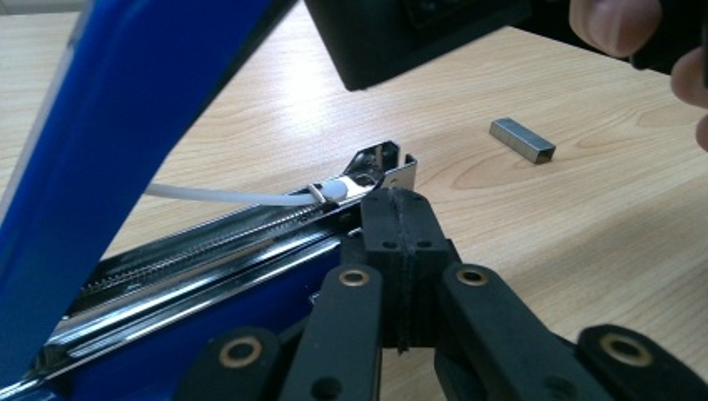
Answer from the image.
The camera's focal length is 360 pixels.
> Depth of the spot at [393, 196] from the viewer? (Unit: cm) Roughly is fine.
Looks like 9 centimeters.
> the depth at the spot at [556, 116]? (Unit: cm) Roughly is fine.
Its depth is about 23 centimeters.
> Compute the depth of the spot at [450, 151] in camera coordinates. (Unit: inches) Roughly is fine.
Maybe 8 inches.
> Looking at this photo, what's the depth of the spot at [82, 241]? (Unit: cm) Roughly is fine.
Close to 6 centimeters.
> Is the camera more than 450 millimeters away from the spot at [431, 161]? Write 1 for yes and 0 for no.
0
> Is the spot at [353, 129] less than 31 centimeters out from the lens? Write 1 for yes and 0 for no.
1
